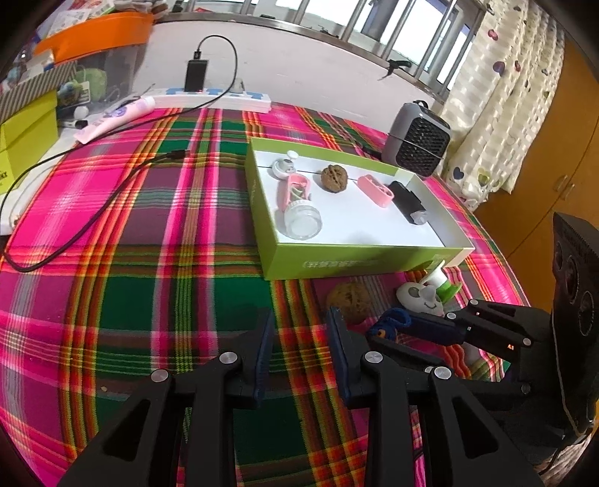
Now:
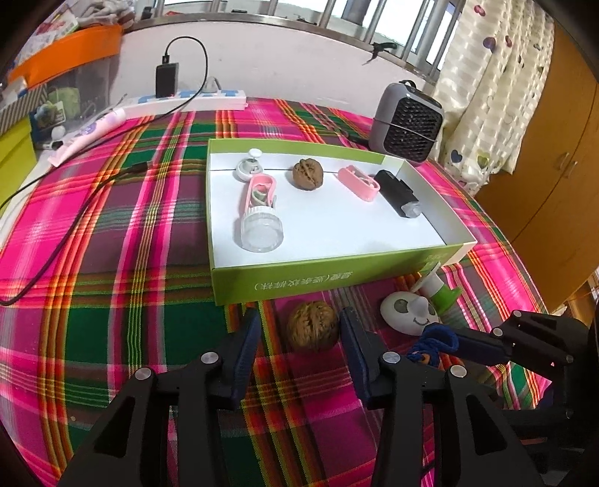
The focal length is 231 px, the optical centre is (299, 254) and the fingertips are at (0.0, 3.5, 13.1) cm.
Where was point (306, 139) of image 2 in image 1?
[327, 147]
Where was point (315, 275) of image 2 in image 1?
[350, 259]
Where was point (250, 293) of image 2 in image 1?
[299, 269]
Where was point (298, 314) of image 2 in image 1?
[339, 290]
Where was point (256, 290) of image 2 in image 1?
[304, 267]
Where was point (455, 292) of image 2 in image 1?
[454, 288]
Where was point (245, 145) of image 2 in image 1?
[282, 147]
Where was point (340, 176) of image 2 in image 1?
[360, 183]
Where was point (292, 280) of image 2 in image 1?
[333, 261]
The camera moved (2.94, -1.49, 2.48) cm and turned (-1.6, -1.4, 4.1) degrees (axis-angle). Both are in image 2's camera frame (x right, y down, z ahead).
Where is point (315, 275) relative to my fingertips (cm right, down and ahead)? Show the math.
In image 1: (350, 259)
Lens distortion: small
Corrected for the turn = (350, 259) rotated by (1.6, 1.4, -4.1) degrees = (356, 249)
Disparity in x = 356 - 315 = 41 px
Pixels from centre = 356 - 299 = 57 px
Depth = (focal length * move right - pixels from centre * move ahead) / disparity = (231 * 2.94 - 57 * 2.48) / 41 = (679.14 - 141.36) / 41 = 537.78 / 41 = 13.1 cm
Right of the camera = (x - centre x) * depth / focal length = (315 - 299) * 13.1 / 231 = 0.9 cm
Down from the camera = (y - centre y) * depth / focal length = (275 - 254) * 13.1 / 231 = 1.2 cm
From the fingertips = (right, down, depth) - fingertips = (0.9, 1.2, 13.1) - (0.0, 3.5, 13.1) = (0.9, -2.3, 0.0) cm
Between the fingers? no
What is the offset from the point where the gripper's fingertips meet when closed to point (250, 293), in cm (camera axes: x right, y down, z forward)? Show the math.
In image 1: (299, 269)
Lens distortion: small
Corrected for the turn = (299, 269) rotated by (1.6, 1.4, -4.1) degrees = (305, 262)
Disparity in x = 305 - 250 = 55 px
Pixels from centre = 305 - 299 = 6 px
Depth = (focal length * move right - pixels from centre * move ahead) / disparity = (231 * 2.94 - 6 * 2.48) / 55 = (679.14 - 14.88) / 55 = 664.26 / 55 = 12.1 cm
Right of the camera = (x - centre x) * depth / focal length = (250 - 299) * 12.1 / 231 = -2.6 cm
Down from the camera = (y - centre y) * depth / focal length = (293 - 254) * 12.1 / 231 = 2.0 cm
From the fingertips = (right, down, depth) - fingertips = (-2.6, 2.0, 12.1) - (0.0, 3.5, 13.1) = (-2.6, -1.5, -1.0) cm
Between the fingers? maybe
